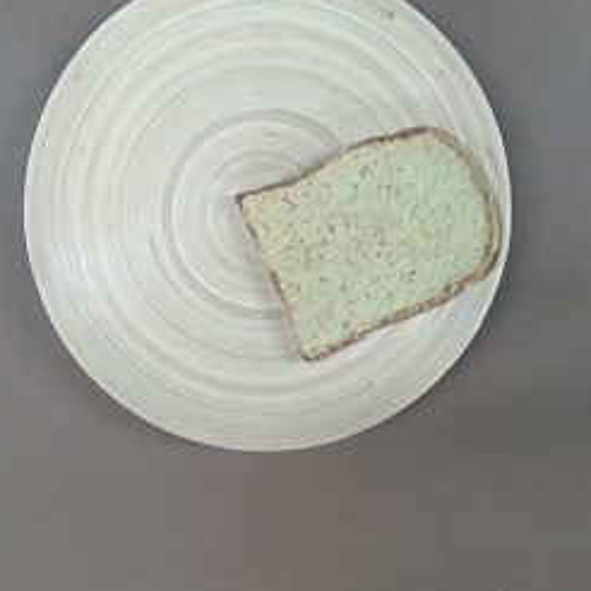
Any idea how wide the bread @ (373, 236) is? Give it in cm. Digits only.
14.3
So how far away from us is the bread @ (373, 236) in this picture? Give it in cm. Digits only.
57.8
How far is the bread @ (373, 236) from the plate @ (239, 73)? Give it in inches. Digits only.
5.3
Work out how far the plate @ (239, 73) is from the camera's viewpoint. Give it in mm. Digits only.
586
